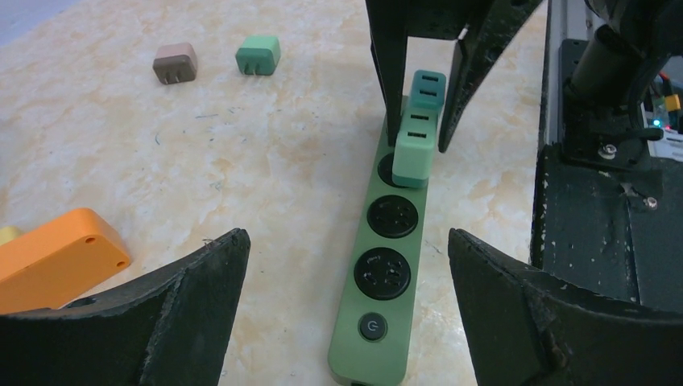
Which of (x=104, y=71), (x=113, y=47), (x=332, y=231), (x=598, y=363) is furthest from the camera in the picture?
(x=113, y=47)

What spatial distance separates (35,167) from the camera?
0.340m

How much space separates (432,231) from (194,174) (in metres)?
0.221

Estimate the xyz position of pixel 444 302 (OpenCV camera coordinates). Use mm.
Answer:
(68, 77, 243)

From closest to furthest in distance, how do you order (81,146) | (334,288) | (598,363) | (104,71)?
(598,363) < (334,288) < (81,146) < (104,71)

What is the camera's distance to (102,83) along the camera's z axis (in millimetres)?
419

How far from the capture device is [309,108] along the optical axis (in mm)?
373

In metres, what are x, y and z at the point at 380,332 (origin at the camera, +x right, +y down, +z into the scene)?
(0.020, 0.082, 0.205)

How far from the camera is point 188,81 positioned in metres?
0.412

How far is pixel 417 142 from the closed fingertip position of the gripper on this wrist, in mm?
106

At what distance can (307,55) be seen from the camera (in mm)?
433

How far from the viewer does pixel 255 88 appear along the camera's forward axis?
0.399 metres

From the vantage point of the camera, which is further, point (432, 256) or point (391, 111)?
point (432, 256)

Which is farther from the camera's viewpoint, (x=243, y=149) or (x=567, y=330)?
(x=243, y=149)

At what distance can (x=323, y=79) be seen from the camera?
403mm

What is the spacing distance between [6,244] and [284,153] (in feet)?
0.689

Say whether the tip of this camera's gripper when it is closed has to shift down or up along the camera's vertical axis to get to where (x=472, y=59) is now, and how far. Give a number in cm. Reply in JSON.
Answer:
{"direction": "up", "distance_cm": 9.3}

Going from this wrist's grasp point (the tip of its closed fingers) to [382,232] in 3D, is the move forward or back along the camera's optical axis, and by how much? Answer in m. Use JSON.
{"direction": "forward", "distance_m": 0.094}

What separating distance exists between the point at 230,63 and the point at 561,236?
403 mm

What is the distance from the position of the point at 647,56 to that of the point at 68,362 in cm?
38.5

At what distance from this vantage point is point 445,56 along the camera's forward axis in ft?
1.373

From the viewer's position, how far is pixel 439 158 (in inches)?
12.70

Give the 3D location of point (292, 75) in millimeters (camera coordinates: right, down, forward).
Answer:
(-64, -138, 409)

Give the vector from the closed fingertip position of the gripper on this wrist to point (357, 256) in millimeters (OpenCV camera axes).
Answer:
(7, 24, 87)

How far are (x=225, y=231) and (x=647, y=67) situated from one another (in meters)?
0.379

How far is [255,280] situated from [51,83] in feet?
1.293
